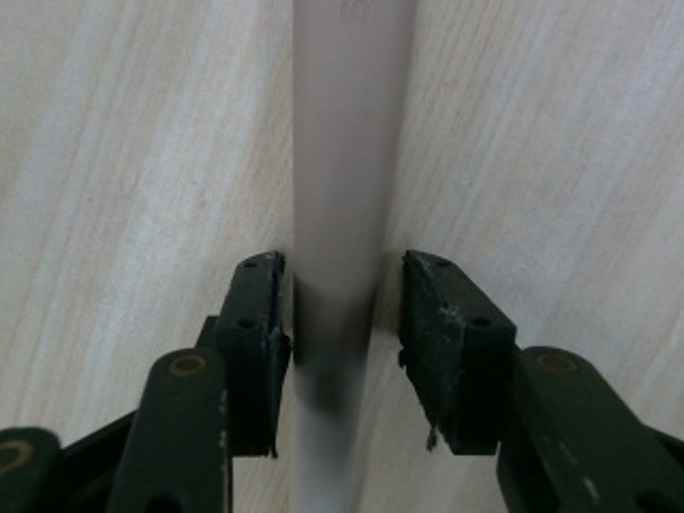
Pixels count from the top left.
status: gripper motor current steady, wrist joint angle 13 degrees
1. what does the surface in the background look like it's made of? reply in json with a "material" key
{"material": "wood"}
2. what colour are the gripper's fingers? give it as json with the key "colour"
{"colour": "black"}
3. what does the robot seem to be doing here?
lining up to grip a pale rod
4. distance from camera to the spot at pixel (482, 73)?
10.4 centimetres
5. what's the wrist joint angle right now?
the wrist joint angle is 13 degrees.
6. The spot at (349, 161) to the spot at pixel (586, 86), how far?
6.2 centimetres
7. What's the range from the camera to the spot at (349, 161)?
8.0 centimetres
